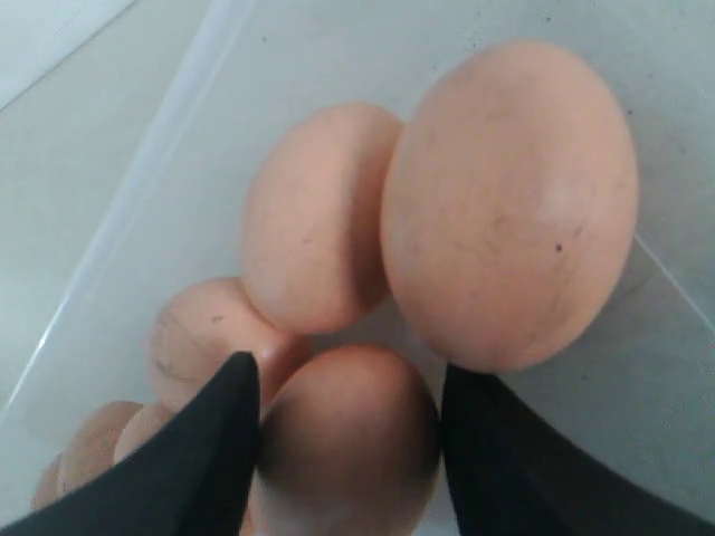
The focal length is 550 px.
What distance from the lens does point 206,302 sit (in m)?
0.14

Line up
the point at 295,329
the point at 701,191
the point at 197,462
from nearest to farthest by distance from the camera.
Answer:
the point at 197,462, the point at 701,191, the point at 295,329

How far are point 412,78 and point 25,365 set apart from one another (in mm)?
350

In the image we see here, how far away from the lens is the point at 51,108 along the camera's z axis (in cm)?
34.8

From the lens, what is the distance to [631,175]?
3.35 inches

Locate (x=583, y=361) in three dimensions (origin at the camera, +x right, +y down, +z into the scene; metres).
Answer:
(0.047, 0.024, 0.115)

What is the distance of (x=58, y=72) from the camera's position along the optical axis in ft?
1.11

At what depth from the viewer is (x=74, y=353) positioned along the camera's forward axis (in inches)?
12.43

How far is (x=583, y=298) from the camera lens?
8.2 centimetres

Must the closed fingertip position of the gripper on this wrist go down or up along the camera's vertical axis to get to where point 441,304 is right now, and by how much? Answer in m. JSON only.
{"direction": "up", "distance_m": 0.023}

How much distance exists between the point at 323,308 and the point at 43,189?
0.31 metres

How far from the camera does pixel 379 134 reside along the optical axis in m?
0.11

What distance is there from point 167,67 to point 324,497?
21.1 centimetres

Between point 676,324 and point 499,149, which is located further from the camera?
point 676,324

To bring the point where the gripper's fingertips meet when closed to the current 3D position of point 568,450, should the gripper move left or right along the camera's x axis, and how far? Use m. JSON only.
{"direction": "right", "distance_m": 0.031}

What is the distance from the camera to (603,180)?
0.264 ft

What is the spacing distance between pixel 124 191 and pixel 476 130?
23.5cm

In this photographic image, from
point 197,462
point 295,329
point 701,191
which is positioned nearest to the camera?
point 197,462

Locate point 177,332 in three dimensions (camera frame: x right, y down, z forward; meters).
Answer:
(-0.046, 0.022, 0.143)

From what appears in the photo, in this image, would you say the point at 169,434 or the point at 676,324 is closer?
the point at 169,434

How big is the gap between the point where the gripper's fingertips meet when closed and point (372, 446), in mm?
24

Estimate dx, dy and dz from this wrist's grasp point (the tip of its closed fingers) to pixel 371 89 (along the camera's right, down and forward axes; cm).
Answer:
(0.5, -7.8, 4.4)

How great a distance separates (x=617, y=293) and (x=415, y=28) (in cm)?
8.9

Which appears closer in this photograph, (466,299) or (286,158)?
(466,299)

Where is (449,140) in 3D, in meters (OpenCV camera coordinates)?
(0.015, -0.017, 0.086)

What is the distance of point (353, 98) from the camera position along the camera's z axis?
17.0 cm

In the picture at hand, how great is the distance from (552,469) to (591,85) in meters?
0.06
